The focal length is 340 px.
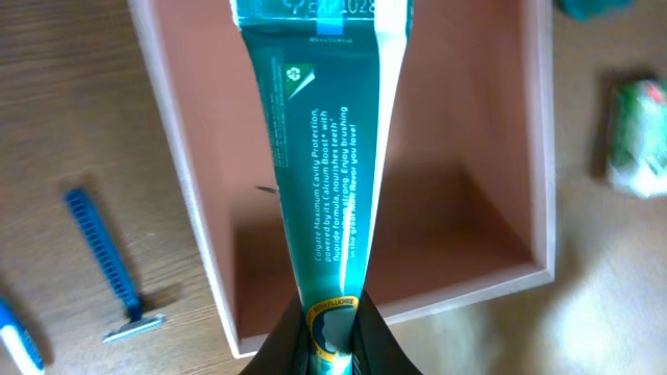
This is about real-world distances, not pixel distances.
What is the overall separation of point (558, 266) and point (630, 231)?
0.080 metres

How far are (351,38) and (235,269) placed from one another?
0.204 metres

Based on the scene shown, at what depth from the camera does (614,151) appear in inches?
11.54

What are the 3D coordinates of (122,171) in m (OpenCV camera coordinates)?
(-0.151, -0.012, 0.239)

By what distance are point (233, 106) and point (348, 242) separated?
20.1 cm

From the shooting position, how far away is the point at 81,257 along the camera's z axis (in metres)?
0.245

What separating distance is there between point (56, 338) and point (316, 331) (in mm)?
285

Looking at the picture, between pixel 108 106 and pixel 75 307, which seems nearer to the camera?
pixel 108 106

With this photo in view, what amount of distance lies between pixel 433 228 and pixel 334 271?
0.752 feet

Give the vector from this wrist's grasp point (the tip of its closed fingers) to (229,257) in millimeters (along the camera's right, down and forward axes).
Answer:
(-68, 12, 125)

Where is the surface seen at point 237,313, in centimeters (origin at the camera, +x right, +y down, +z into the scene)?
(-5.8, 7.4, 19.9)

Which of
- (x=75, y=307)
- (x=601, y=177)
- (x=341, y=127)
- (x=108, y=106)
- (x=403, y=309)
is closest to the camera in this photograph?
(x=341, y=127)

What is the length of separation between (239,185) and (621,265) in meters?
0.369

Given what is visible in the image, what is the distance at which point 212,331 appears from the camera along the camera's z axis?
0.895 ft

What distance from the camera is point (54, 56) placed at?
0.219m

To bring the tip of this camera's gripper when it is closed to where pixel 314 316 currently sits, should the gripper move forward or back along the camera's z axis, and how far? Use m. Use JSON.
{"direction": "back", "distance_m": 0.022}

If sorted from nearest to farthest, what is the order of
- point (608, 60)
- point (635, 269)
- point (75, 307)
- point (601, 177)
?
point (75, 307), point (608, 60), point (601, 177), point (635, 269)

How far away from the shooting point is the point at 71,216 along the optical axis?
239mm

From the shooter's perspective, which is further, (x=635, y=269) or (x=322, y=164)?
(x=635, y=269)

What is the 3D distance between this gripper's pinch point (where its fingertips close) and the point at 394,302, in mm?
120

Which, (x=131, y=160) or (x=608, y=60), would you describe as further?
(x=608, y=60)

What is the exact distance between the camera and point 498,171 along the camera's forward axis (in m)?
0.231

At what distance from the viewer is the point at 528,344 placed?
12.94 inches

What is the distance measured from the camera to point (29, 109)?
222 mm

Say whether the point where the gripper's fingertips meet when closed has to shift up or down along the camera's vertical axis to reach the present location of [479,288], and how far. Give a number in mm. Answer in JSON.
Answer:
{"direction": "down", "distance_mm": 26}

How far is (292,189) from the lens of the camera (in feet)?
0.217

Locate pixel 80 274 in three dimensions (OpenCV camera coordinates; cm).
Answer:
(-18.8, 6.4, 24.8)
